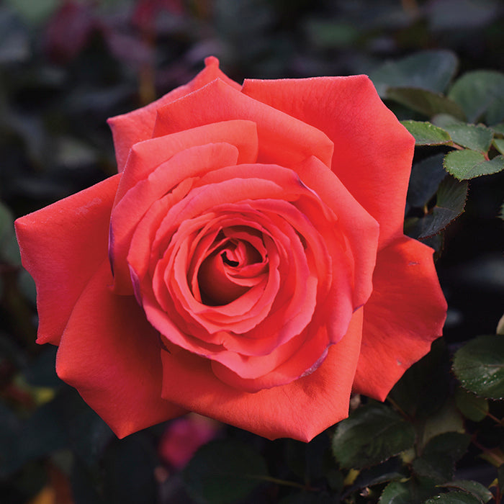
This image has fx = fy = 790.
### Measure the outer rose petal seen at 273,402 for me, longest side. I need it in centimeters.
4.6

### Jaw opening for the rose bloom, in centimeters?
9.7

